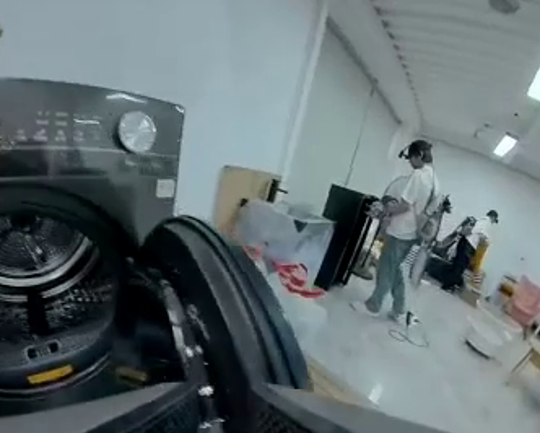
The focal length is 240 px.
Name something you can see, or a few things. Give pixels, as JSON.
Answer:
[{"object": "open door", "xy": [236, 284]}]

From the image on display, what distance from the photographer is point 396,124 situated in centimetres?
424.5

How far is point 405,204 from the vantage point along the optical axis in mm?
1951

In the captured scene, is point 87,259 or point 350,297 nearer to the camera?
point 87,259

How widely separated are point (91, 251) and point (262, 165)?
4.220 feet

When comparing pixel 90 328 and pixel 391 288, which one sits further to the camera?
pixel 391 288

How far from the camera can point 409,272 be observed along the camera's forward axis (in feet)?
6.887

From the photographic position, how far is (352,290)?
2.578 m

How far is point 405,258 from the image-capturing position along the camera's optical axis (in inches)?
82.31

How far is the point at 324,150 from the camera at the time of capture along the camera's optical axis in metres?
2.613

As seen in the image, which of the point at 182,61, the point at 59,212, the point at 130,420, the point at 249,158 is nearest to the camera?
the point at 130,420

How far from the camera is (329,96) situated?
7.923ft

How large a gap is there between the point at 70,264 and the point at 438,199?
7.936 feet

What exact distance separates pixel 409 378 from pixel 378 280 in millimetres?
971

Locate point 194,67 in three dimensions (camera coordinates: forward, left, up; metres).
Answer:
(1.145, 0.350, 0.763)

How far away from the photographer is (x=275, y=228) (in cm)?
147.1

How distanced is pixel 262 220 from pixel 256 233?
9.1cm

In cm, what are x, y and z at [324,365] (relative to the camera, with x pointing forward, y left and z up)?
(130.8, -35.7, -87.4)
